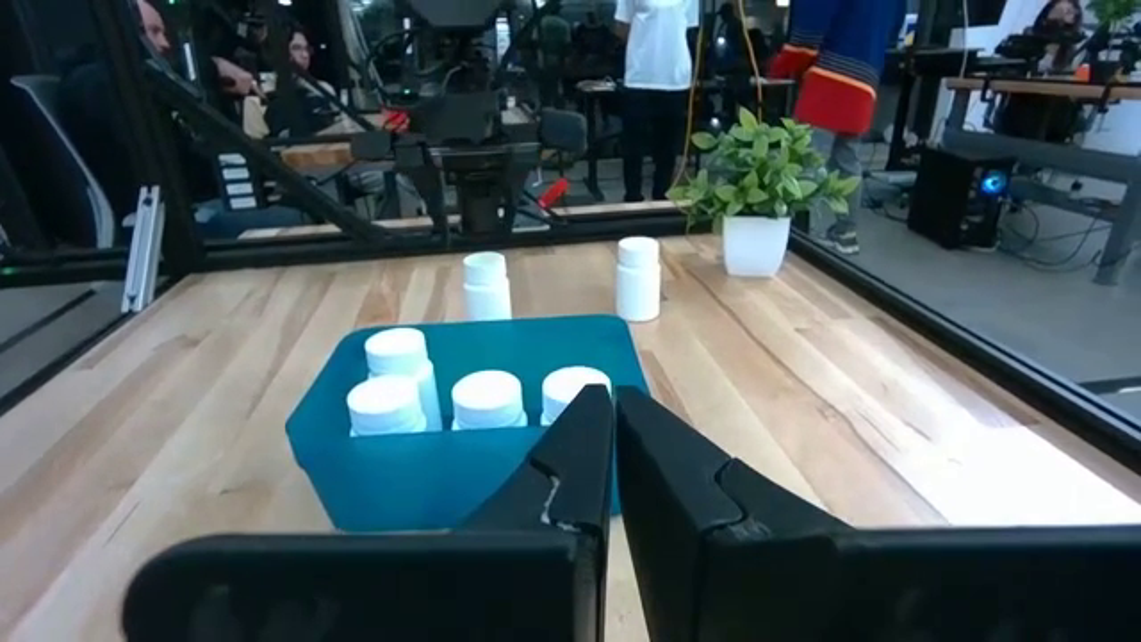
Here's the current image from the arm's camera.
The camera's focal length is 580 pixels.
If the teal basket near column 398, row 482 were picked up and set down at the potted plant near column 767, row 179, it would have traveled across the image to the right.
Carrying the white pot near column 755, row 234 to the teal basket near column 398, row 482 means a horizontal move to the left in the frame.
the depth move for the teal basket near column 398, row 482 to reach the potted plant, relative to the camera, is farther
